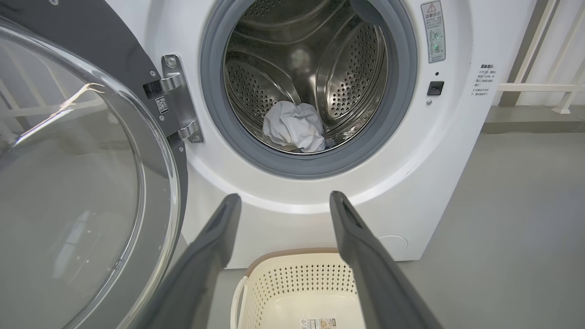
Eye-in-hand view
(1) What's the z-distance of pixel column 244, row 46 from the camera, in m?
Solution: around 0.558 m
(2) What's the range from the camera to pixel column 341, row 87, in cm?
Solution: around 62.3 cm
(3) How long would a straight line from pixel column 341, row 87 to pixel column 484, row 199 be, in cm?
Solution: around 62.7 cm
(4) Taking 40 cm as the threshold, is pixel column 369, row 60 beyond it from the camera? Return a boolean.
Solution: true
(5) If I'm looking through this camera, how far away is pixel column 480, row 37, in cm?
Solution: around 27.6 cm
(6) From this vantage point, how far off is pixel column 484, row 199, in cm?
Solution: around 73.2 cm
